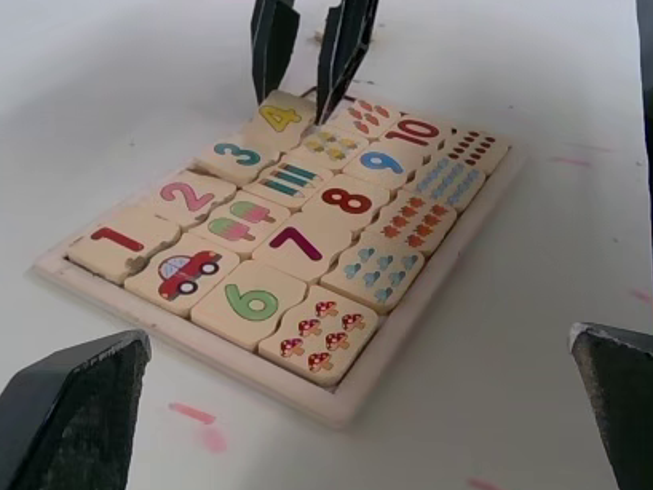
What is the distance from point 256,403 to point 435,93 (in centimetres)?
24.2

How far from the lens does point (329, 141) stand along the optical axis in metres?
0.304

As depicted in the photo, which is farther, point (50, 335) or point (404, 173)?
point (404, 173)

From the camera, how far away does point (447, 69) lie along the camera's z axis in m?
0.397

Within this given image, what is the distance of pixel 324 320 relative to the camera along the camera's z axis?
0.684ft

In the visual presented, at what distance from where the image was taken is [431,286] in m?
0.231

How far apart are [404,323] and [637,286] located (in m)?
0.099

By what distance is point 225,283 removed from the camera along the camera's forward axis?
21.9cm

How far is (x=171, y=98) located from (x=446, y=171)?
14.9cm

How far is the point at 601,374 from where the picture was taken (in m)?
0.093

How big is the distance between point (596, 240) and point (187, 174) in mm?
175

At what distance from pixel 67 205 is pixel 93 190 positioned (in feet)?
0.045

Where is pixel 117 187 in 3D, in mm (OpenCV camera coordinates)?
(-89, -24, 265)

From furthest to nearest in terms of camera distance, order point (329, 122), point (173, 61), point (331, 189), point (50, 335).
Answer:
point (173, 61) > point (329, 122) > point (331, 189) > point (50, 335)

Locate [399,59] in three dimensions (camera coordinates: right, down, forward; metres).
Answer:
(0.045, -0.115, 0.402)

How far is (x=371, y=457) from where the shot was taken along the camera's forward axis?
0.174m

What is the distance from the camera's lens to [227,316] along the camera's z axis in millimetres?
207

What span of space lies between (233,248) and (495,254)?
0.104 m

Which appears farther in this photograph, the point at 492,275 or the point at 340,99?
the point at 340,99

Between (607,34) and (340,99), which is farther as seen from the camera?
(607,34)

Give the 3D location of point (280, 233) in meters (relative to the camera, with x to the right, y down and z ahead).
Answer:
(-0.018, -0.004, 0.244)

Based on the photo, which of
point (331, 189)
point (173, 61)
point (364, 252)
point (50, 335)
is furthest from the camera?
point (173, 61)

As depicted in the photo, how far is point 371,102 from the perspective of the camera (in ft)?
1.108
